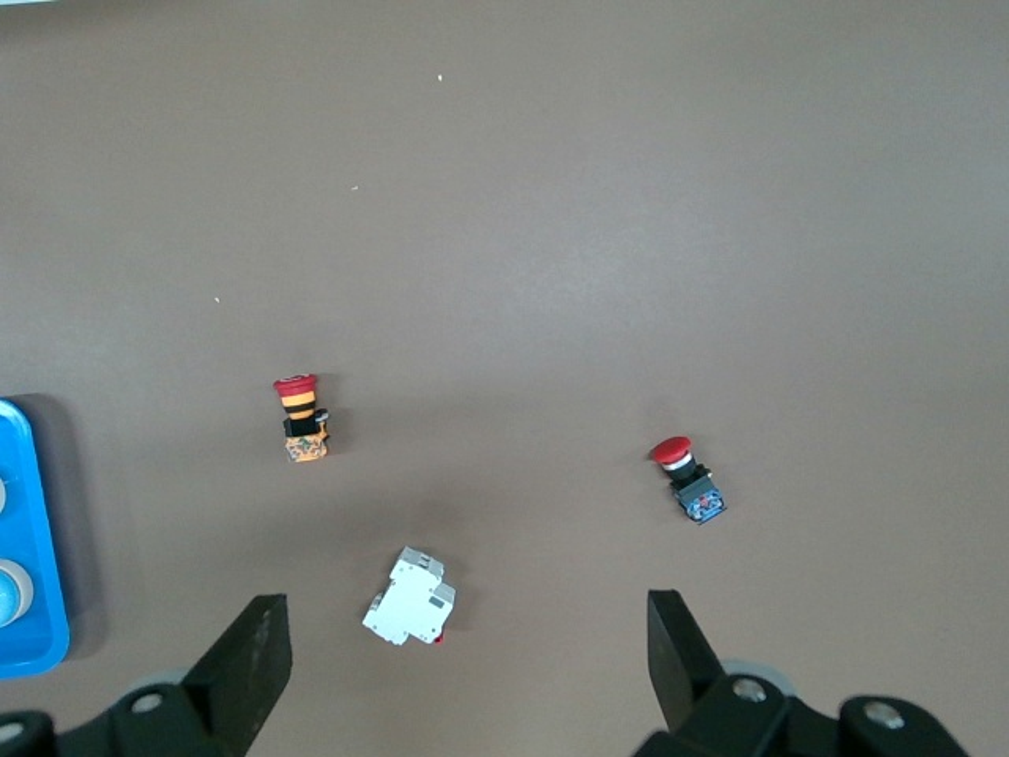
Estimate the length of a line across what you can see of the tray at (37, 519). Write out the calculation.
Physical size ≈ 21.4 cm
Edges: (34, 448), (34, 674)
Size in pixels = 674 - 448 = 226 px
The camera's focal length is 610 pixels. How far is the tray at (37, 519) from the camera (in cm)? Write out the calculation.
Distance from the camera = focal length × physical size / size in pixels = 610 × 21.4 / 226 = 57.8 cm
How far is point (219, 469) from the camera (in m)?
0.587
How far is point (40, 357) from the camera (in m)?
0.574
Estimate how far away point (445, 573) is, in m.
0.599
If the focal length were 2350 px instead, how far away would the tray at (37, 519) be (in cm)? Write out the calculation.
Distance from the camera = focal length × physical size / size in pixels = 2350 × 21.4 / 226 = 222.5 cm
